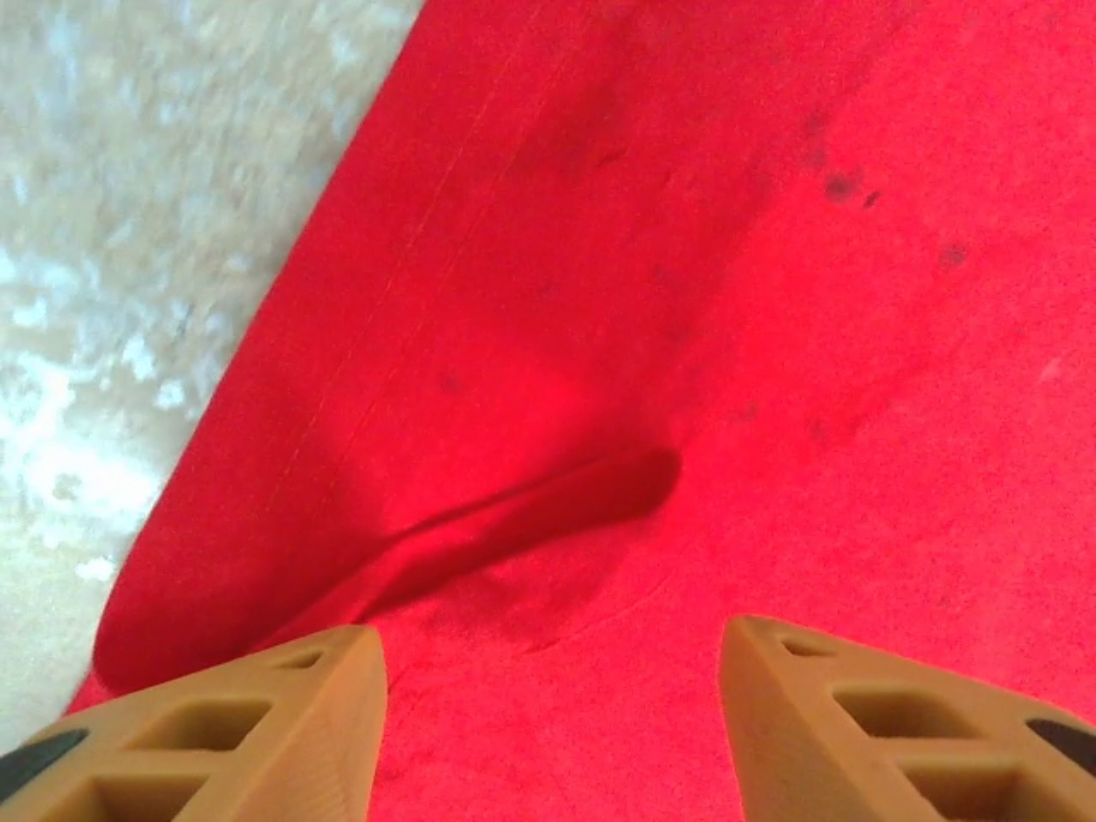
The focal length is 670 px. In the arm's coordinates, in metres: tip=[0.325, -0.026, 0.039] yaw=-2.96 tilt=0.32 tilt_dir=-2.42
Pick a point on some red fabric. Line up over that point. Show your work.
Red fabric: pixel (679, 315)
Where the gripper would land: (513, 575)
Offset right in the picture ≈ 0.027 m
Offset up in the picture ≈ 0.043 m
Picture right, in the arm's axes = (cos(yaw), sin(yaw)) = (cos(-2.96), sin(-2.96)) = (-0.984, -0.181)
Picture up, in the arm's axes = (-sin(yaw), cos(yaw)) = (0.181, -0.984)
Move = offset right × picture right + offset up × picture up = 0.027 × (-0.984, -0.181) + 0.043 × (0.181, -0.984) = (-0.019, -0.047) m
New position = tip + move = (0.325, -0.026) + (-0.019, -0.047) = (0.306, -0.073) m
Length of the move = √((-0.019)² + (-0.047)²) = 0.051 m
Lined up to begin with (within 0.02 m)? 0.051 ≥ 0.02, so no
